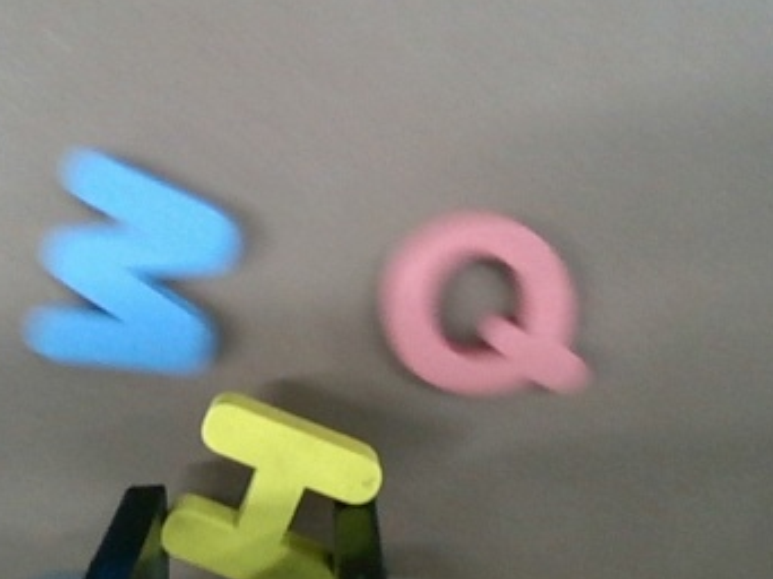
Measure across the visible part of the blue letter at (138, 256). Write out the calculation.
Actual size ~ 3.5 cm
Edge pixels: (112, 367), (157, 180)
Apparent size = sqrt((157 - 112)**2 + (367 - 180)**2) = 192 px
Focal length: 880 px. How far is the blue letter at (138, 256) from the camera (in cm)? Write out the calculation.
Distance from the camera = focal length * actual size / apparent size = 880 * 3.5 / 192 = 16.0 cm
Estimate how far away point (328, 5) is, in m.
0.157
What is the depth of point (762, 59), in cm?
15.5
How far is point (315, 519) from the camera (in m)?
0.166
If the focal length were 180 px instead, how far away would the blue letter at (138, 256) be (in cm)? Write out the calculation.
Distance from the camera = focal length * actual size / apparent size = 180 * 3.5 / 192 = 3.3 cm
